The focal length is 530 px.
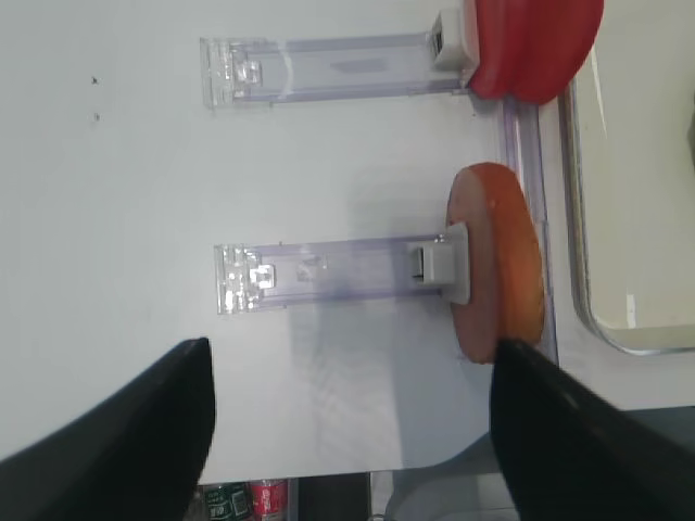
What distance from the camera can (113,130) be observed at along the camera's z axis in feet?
0.98

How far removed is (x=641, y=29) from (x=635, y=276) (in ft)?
0.47

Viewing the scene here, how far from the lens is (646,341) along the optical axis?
29.6cm

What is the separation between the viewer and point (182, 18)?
30.5cm

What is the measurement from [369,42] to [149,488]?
27.2cm

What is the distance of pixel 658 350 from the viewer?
285mm

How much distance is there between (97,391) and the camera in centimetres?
29.3

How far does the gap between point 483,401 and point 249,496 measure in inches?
25.15

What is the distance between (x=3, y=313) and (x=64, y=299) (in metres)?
0.03

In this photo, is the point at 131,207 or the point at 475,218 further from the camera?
the point at 131,207

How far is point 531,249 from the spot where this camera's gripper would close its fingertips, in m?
0.11

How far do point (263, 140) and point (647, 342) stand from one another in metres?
0.24

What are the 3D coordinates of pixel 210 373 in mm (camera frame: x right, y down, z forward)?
(-31, 30, 118)

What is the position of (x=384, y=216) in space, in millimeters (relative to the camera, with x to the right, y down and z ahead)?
(21, -11, 303)

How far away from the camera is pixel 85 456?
0.07 meters

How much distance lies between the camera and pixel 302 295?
0.30 meters

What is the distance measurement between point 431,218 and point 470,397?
0.10 metres

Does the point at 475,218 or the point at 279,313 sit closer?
the point at 475,218

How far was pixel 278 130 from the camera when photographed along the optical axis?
30.3 centimetres

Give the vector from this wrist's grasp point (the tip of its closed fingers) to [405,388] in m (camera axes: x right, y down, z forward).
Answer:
(0.031, 0.057, 0.177)

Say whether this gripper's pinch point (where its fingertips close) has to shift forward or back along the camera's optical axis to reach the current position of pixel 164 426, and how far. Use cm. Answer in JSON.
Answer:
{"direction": "back", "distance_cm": 2.9}

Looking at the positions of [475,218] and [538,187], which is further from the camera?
[538,187]

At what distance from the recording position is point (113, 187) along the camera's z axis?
0.30 metres

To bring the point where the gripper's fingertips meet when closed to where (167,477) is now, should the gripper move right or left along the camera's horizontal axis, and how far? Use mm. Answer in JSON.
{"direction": "left", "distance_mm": 33}

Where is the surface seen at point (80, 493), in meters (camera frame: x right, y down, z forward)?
(-0.032, 0.031, 0.065)
